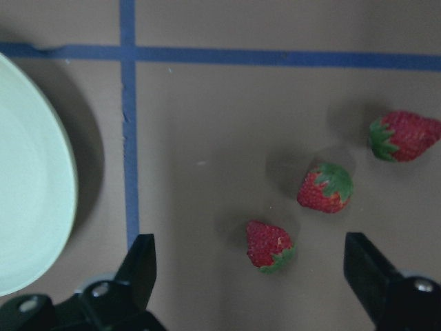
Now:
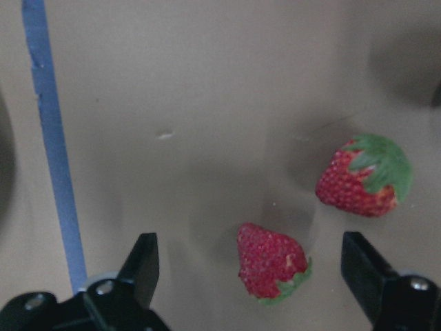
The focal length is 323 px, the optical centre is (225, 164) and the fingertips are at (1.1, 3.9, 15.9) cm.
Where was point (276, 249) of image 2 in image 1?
[271, 234]
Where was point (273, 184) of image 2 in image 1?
[268, 193]
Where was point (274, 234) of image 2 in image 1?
[270, 226]
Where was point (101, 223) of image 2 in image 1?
[154, 220]
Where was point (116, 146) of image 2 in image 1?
[169, 168]
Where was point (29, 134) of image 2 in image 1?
[115, 162]
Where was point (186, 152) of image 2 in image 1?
[213, 172]
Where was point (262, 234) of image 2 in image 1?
[262, 226]
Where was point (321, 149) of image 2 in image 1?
[300, 171]
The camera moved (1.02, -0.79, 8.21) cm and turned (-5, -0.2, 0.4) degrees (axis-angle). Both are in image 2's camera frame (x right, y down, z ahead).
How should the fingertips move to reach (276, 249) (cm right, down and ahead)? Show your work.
Same point in image 1: (271, 234)
Lens distortion: small
Corrected for the turn = (271, 234) rotated by (5, 0.2, -0.4) degrees = (272, 205)
Shift in y = 205 - 249 = -44 px
Pixels from centre = 205 - 164 = 41 px
Depth = (focal length * move down - pixels from centre * move ahead) / shift = (323 * (-0.79) - 41 * 8.21) / (-44) = (-255.17 - 336.61) / (-44) = -591.78 / (-44) = 13.4 cm
Right of the camera = (x - centre x) * depth / focal length = (276 - 225) * 13.4 / 323 = 2.1 cm
Down from the camera = (y - centre y) * depth / focal length = (249 - 164) * 13.4 / 323 = 3.5 cm
From the fingertips = (right, down, depth) - fingertips = (2.1, 3.5, 13.4) - (1.1, 3.9, 15.9) = (1.0, -0.4, -2.5) cm
If I closed now, would that point be between the fingertips? yes
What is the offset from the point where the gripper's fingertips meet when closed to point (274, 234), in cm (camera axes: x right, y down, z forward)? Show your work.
Same point in image 1: (270, 226)
Lens distortion: small
Corrected for the turn = (270, 226) rotated by (5, 0.2, -0.4) degrees = (271, 197)
Shift in y = 197 - 234 = -37 px
Pixels from centre = 197 - 164 = 33 px
Depth = (focal length * move down - pixels from centre * move ahead) / shift = (323 * (-0.79) - 33 * 8.21) / (-37) = (-255.17 - 270.93) / (-37) = -526.1 / (-37) = 14.2 cm
Right of the camera = (x - centre x) * depth / focal length = (274 - 225) * 14.2 / 323 = 2.2 cm
Down from the camera = (y - centre y) * depth / focal length = (234 - 164) * 14.2 / 323 = 3.1 cm
From the fingertips = (right, down, depth) - fingertips = (2.2, 3.1, 14.2) - (1.1, 3.9, 15.9) = (1.1, -0.8, -1.7) cm
If I closed now, would that point be between the fingertips? maybe
